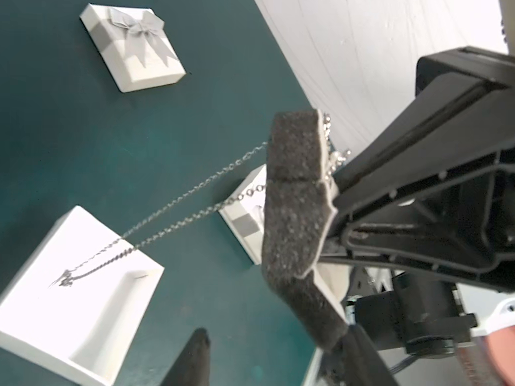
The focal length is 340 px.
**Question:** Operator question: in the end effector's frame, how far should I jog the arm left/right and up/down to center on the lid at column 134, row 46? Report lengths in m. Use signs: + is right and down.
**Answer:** -0.133, -0.033

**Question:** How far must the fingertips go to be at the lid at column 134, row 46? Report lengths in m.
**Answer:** 0.299

